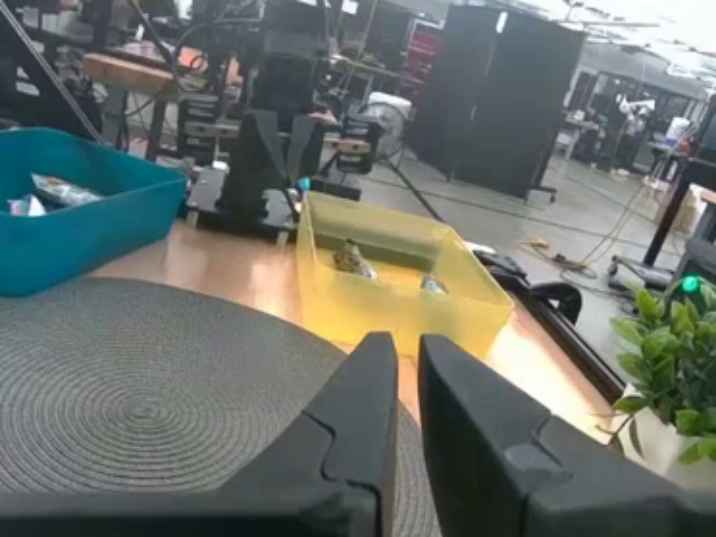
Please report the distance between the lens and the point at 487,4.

approximately 16.0 feet

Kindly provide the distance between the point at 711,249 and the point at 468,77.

approximately 7.9 feet

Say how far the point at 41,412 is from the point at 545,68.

approximately 17.3 feet

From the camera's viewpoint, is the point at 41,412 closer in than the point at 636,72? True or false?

true

